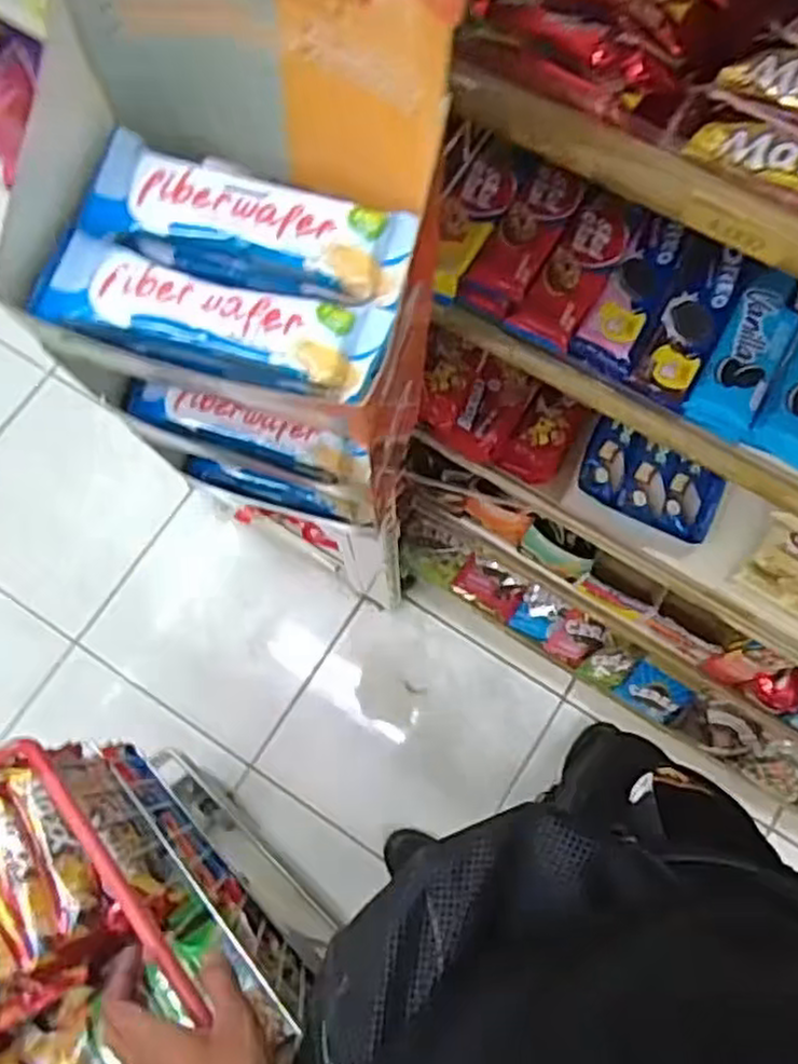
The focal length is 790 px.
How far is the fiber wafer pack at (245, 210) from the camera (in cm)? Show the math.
Edges: (93, 182), (406, 274)
Physical span ≈ 13.7 cm
Span in the image = √((406 - 93)² + (274 - 182)²) = 326 px
Depth = focal length × physical span / span in the image = 790 × 13.7 / 326 = 33.2 cm
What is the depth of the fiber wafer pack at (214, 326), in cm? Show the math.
Edges: (43, 280), (382, 361)
Physical span ≈ 14.2 cm
Span in the image = √((382 - 43)² + (361 - 280)²) = 349 px
Depth = focal length × physical span / span in the image = 790 × 14.2 / 349 = 32.1 cm
